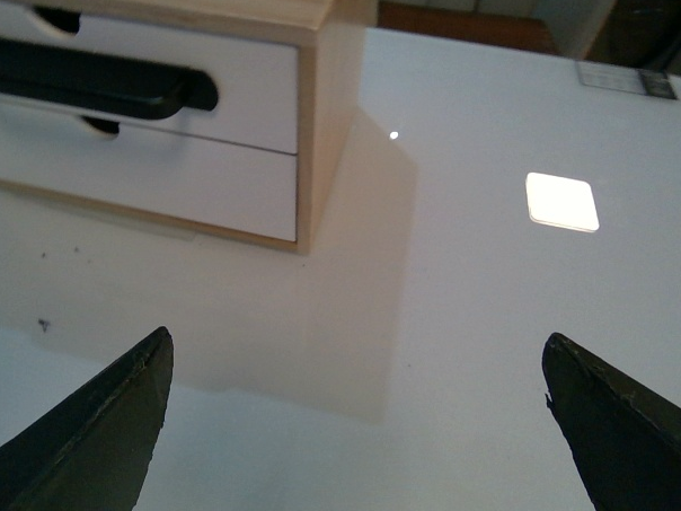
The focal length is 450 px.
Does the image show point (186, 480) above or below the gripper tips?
below
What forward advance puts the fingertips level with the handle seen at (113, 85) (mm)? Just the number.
216
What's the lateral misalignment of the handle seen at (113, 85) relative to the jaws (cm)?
left: 13.9
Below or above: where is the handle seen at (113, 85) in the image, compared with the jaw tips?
above
